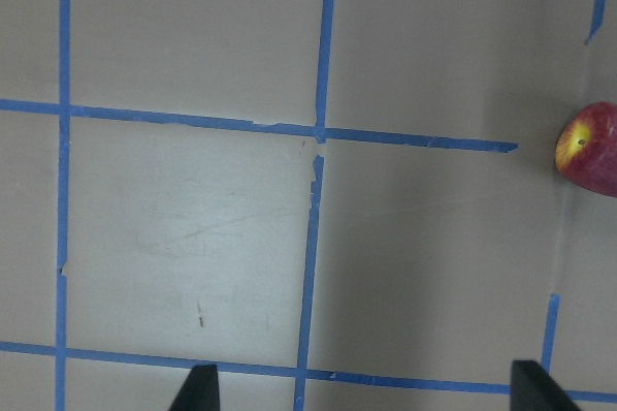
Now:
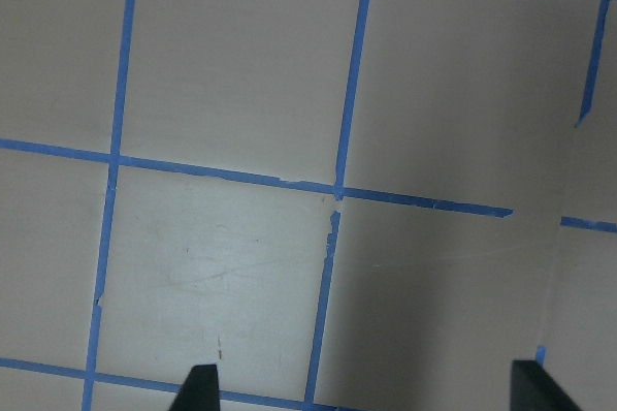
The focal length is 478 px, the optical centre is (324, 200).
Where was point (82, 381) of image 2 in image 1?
[52, 358]
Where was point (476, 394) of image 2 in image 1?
[484, 350]
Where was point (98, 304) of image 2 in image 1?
[62, 273]
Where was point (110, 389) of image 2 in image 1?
[84, 366]
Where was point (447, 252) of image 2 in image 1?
[446, 195]
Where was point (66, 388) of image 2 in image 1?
[36, 367]
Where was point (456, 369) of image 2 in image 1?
[461, 323]
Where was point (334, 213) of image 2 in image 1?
[317, 158]
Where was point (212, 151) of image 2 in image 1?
[174, 94]
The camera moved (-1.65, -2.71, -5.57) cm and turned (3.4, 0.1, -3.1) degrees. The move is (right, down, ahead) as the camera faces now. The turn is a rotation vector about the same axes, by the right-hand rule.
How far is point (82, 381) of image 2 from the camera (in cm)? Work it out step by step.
In image 1: (52, 358)
Lens distortion: small
With the camera's turn undone = (52, 358) rotated by (-3.4, -0.1, 3.1) degrees = (36, 375)
Shift in x = 36 - 82 = -46 px
Pixels from centre = 36 - 324 = -288 px
Depth = (focal length * move right - pixels from centre * move ahead) / shift = (478 * (-1.65) - (-288) * (-5.57)) / (-46) = (-788.7 - 1604.16) / (-46) = -2392.86 / (-46) = 52.0 cm
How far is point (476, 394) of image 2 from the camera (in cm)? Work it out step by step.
In image 1: (484, 350)
Lens distortion: small
With the camera's turn undone = (484, 350) rotated by (-3.4, -0.1, 3.1) degrees = (477, 390)
Shift in y = 390 - 394 = -4 px, too small to triangulate
Depth ≈ 51.9 cm
